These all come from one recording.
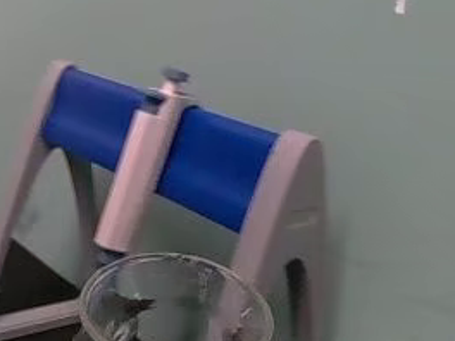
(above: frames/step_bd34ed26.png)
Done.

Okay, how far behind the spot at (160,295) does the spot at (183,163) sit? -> 31.1 centimetres
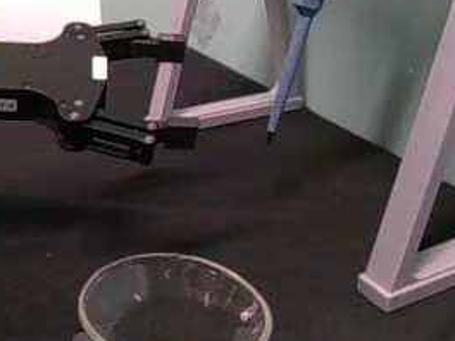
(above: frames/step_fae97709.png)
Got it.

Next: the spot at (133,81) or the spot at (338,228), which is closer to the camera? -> The spot at (338,228)
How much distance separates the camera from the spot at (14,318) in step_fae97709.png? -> 37.7 centimetres
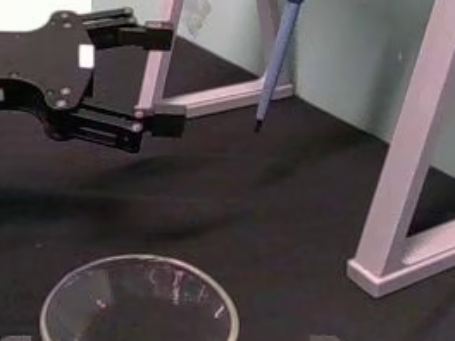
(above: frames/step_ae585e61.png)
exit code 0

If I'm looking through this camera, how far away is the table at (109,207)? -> 47.9 centimetres
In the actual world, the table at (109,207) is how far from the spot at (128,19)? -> 13.9 centimetres
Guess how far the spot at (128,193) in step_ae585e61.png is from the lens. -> 49.6 centimetres
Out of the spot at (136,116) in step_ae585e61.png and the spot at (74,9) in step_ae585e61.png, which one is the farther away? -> The spot at (74,9) in step_ae585e61.png
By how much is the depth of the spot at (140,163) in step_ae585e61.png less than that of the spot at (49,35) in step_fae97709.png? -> 55.6 centimetres
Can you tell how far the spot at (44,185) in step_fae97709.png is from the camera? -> 52.1 centimetres
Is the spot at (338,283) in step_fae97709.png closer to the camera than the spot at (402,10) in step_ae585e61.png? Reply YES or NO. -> YES
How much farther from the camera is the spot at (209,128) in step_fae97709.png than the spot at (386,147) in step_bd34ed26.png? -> 15.2 centimetres
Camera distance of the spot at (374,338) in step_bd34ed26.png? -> 50.3 centimetres
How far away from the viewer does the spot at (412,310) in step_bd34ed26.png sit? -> 48.0 centimetres
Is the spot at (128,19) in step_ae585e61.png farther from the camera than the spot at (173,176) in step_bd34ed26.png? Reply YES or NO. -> NO
